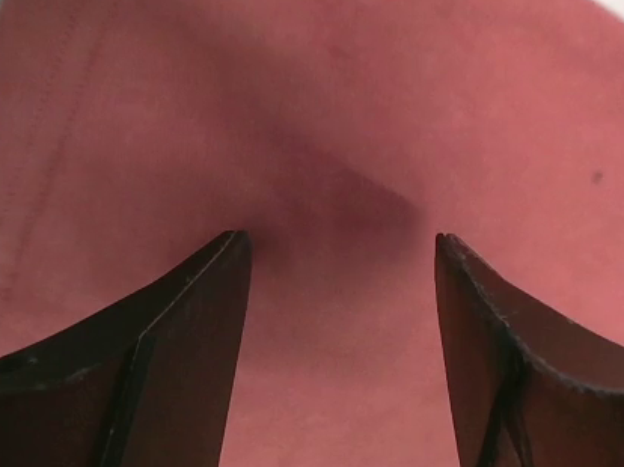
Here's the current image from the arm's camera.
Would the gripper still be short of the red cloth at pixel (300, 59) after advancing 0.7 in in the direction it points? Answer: Yes.
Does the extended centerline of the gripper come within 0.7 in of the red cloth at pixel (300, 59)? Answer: No.
